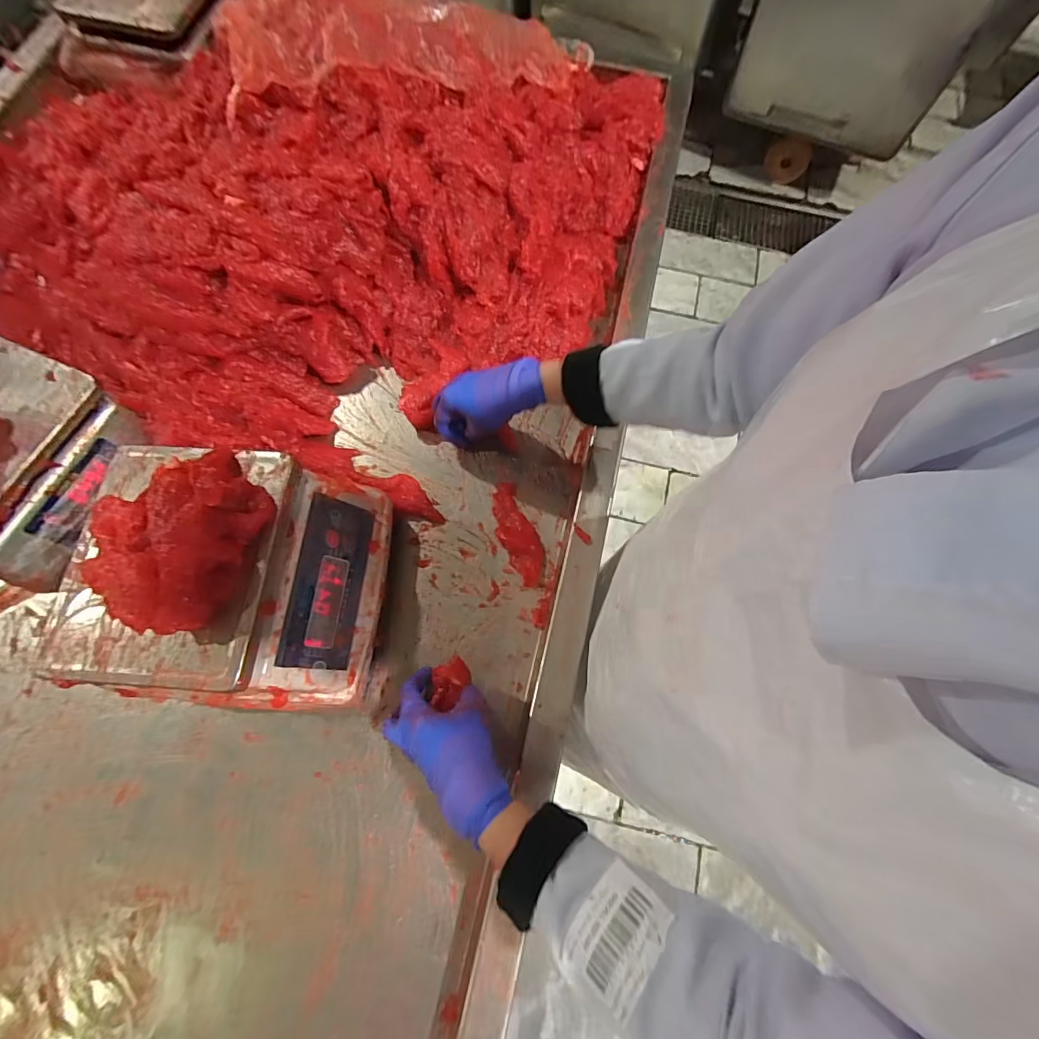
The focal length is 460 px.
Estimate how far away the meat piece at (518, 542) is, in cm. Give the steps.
Edge pixels: (495, 490), (541, 584)
Real size ≈ 12.5 cm
Apparent size = √((541 − 495)² + (584 − 490)²) = 105 px
Depth = focal length × real size ÷ apparent size = 460 × 12.5 ÷ 105 = 54.8 cm
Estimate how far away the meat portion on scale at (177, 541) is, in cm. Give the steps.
Edge pixels: (89, 523), (272, 521)
Real size ≈ 14.8 cm
Apparent size = √((272 − 89)² + (523 − 521)²) = 183 px
Depth = focal length × real size ÷ apparent size = 460 × 14.8 ÷ 183 = 37.2 cm
